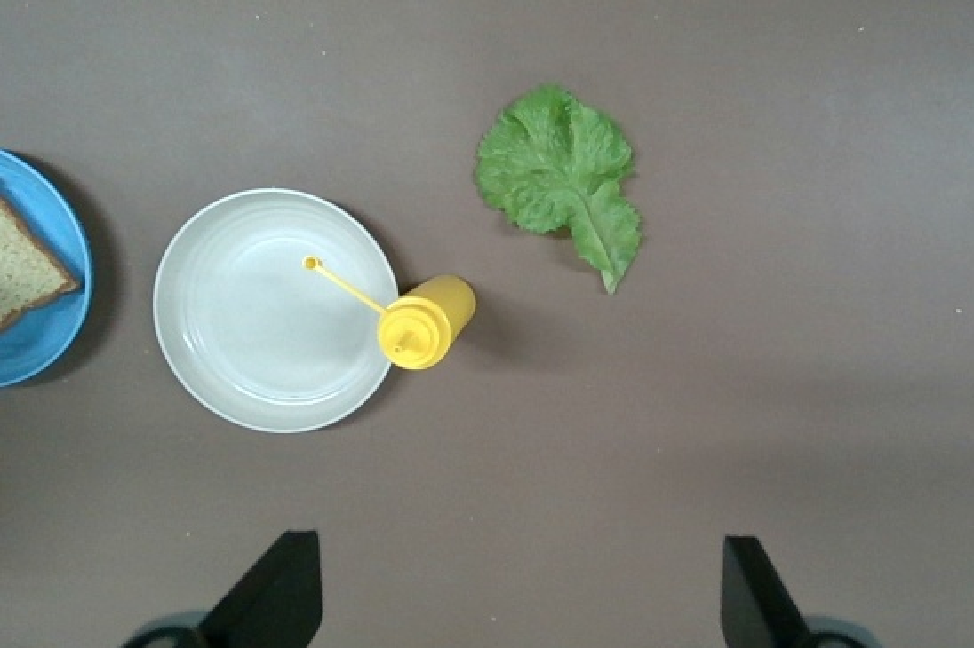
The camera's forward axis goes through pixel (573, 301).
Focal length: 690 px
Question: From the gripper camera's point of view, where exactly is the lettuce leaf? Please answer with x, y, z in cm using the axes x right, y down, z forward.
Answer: [-1.0, -9.6, 54.9]

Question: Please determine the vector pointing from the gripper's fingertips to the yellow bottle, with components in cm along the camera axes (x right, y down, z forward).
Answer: [-7.8, -4.9, 26.1]

